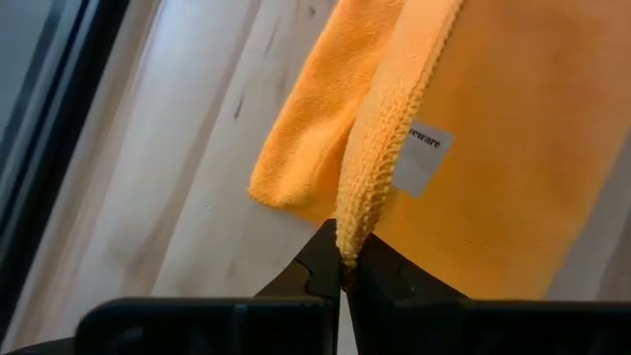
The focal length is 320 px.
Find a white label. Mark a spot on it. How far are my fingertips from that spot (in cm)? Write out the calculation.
Where the fingertips would meet: at (347, 235), depth: about 11.0 cm
White label: at (425, 158), depth: about 16.8 cm
Forward = object depth - fingertip depth = 16.8 - 11.0 = 5.8 cm
Right of the fingertips: about 4.7 cm
Down from the fingertips: about -3.1 cm
Distance = sqrt(forward^2 + right^2 + down^2) = sqrt(5.8^2 + 4.7^2 + (-3.1)^2) = 8.1 cm
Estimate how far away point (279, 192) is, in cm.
17.8
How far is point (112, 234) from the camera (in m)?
0.21
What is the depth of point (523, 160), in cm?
15.9
